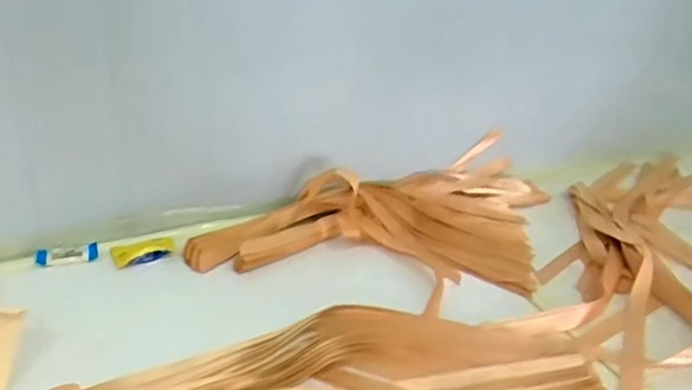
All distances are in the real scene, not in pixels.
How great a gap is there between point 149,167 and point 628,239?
0.60 meters

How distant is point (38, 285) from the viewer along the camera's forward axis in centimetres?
69.4

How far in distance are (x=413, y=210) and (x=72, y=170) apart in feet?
1.35

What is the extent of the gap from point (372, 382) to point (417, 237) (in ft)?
0.85

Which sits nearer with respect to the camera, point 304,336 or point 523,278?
point 304,336

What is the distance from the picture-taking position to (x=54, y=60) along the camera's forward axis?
69.7cm

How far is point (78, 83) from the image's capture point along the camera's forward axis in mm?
711

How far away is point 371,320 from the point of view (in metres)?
0.66

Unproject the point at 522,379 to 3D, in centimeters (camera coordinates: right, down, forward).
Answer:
(16.3, 17.0, 60.6)

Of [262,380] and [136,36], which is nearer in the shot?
[262,380]

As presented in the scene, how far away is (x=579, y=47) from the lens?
1280 millimetres

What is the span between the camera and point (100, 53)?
70.7 cm

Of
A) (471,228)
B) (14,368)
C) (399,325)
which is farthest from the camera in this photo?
(471,228)

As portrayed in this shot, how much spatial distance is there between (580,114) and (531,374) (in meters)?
0.85

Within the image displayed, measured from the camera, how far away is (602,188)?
100.1 cm

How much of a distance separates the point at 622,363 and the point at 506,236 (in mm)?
224

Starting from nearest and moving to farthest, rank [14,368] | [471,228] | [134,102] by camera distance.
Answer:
[14,368] < [134,102] < [471,228]

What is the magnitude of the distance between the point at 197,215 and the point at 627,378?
51.6 centimetres

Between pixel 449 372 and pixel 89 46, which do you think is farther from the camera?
pixel 89 46

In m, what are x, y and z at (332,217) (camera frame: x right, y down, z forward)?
(-0.017, 0.028, 0.812)

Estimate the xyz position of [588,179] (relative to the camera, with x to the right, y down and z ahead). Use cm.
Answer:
(39.1, -2.6, 105.8)

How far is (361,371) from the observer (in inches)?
24.15

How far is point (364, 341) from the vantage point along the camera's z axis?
64.1 centimetres
